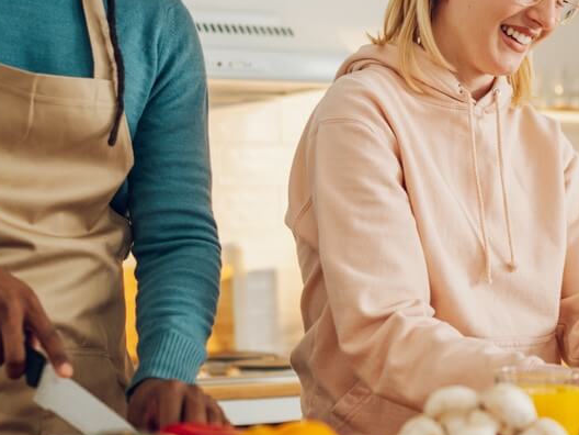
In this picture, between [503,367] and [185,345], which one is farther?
[185,345]

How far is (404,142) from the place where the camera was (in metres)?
1.46

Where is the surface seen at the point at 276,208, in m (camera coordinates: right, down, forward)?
(-0.04, -0.03, 3.32)

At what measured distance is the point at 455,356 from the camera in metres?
1.20

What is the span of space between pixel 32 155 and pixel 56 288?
154 millimetres

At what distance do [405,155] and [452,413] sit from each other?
2.04 feet

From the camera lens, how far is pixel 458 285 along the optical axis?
1428 mm

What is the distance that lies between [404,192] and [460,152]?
6.2 inches

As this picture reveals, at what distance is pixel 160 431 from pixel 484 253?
57 cm

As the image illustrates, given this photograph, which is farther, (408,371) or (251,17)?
(251,17)

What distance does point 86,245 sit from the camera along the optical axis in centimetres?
131

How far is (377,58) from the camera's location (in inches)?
62.2

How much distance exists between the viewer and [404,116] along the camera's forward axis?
1.49 metres

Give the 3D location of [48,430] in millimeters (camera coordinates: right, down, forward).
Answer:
(-265, 233, 1272)

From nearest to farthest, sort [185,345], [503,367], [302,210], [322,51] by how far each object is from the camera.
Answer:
[503,367], [185,345], [302,210], [322,51]

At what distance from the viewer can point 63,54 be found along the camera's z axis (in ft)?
4.34

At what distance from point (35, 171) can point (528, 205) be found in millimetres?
683

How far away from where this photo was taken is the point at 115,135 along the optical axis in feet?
4.32

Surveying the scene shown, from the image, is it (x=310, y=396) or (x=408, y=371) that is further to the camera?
(x=310, y=396)

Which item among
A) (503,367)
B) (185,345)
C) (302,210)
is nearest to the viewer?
(503,367)

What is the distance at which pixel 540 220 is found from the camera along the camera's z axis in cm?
157

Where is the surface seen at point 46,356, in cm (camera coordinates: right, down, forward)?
(-23, 13, 106)

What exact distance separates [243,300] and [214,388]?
611 mm
